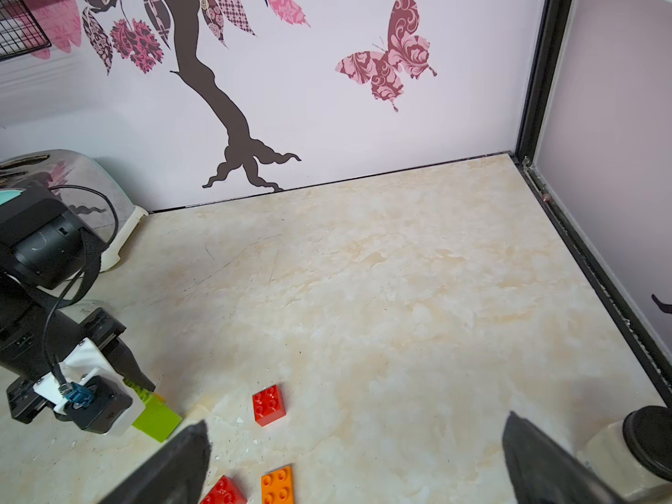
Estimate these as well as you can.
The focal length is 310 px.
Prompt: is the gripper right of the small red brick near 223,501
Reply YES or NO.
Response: YES

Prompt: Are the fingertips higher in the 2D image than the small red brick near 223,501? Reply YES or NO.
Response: YES

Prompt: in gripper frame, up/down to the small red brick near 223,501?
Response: 0.25 m down

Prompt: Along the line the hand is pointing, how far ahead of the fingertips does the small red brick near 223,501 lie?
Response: 0.11 m

